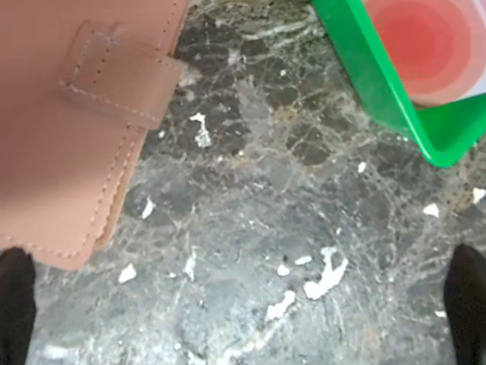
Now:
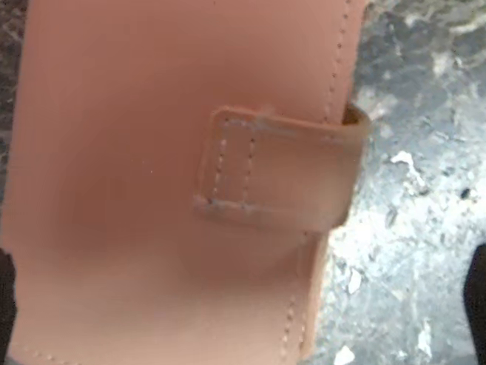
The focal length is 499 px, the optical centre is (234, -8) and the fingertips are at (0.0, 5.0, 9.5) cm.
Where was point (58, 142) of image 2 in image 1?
out of view
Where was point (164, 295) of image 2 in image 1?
[7, 156]
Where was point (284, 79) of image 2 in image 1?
[136, 14]
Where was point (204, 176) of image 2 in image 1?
[67, 66]
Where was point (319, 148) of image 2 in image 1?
[151, 66]
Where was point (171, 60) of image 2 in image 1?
out of view
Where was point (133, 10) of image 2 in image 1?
out of view
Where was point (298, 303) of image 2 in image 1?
[112, 180]
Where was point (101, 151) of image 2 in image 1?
out of view
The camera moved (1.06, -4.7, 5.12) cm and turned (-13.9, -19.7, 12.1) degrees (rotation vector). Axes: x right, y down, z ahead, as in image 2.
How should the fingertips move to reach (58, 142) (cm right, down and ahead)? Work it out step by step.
Same point in image 1: out of view, so can't triangulate
Depth by eye ≈ 10.4 cm
Right of the camera ≈ -3.7 cm
Down from the camera ≈ 2.9 cm
From the fingertips = (right, down, depth) − fingertips = (-3.7, 2.9, 10.4) − (0.0, 5.0, 9.5) = (-3.7, -2.1, 0.9) cm
Between the fingers? no
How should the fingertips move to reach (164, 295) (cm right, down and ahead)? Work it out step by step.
Same point in image 1: (7, 156)
Lens distortion: small
With the camera's turn undone = (7, 156) rotated by (13.9, 19.7, -12.1) degrees = (220, 43)
Parallax in y = 43 − 295 = -252 px
Pixels from centre = 43 − (-8) = 51 px
Depth = (focal length × move down − pixels from centre × move ahead) ÷ parallax = (499 × (-4.7) − 51 × 5.12) ÷ (-252) = (-2345.3 − 261.12) ÷ (-252) = -2606.42 ÷ (-252) = 10.3 cm
Right of the camera ≈ -1.5 cm
Down from the camera ≈ 5.8 cm
From the fingertips = (right, down, depth) − fingertips = (-1.5, 5.8, 10.3) − (0.0, 5.0, 9.5) = (-1.5, 0.8, 0.8) cm
Between the fingers? maybe
